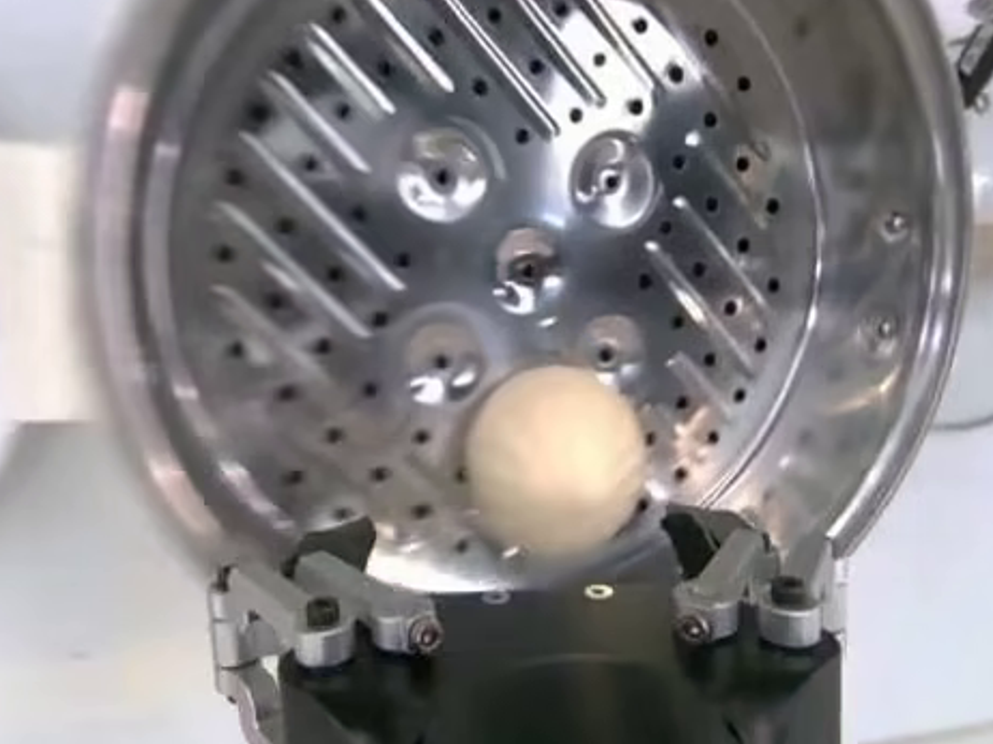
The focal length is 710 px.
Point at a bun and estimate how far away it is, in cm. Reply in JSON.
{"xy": [555, 459], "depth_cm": 27.0}
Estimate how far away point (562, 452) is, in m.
0.270
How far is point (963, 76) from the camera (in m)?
0.406
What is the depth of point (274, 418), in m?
0.275
